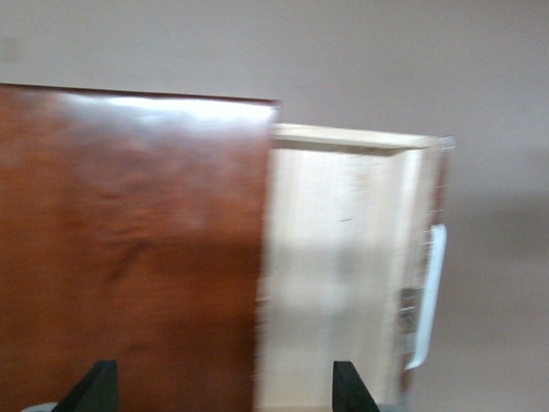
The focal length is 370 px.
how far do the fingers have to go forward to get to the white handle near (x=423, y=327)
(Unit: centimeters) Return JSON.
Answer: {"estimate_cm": 19}
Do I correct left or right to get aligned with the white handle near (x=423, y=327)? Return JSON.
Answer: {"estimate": "right"}
